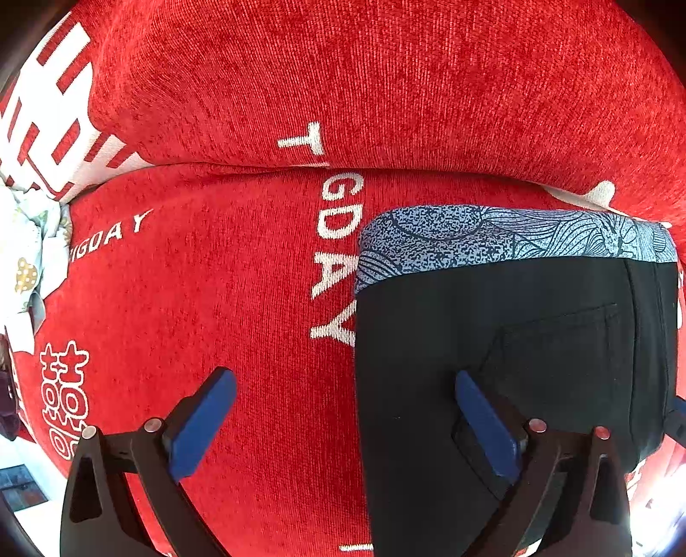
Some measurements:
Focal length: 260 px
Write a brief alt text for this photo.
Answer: Gripper fingers over folded dark clothing on red fabric
I want to know how far the red sofa cover at (215, 279) is from the camera.
Answer: approx. 215 millimeters
How far does the camera sit from pixel (272, 366)?
Answer: approx. 190 millimeters
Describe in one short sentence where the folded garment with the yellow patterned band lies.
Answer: The band on the folded dark garment is blue patterned, not yellow, and the garment lies on the right side of the red fabric.
Pick the nearer of the blue patterned waistband at (515, 240) and pixel (290, 127).
Answer: the blue patterned waistband at (515, 240)
Tell me the distance from the camera to pixel (413, 271).
Answer: approx. 134 millimeters
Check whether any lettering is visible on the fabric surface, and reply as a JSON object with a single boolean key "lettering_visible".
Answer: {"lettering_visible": true}
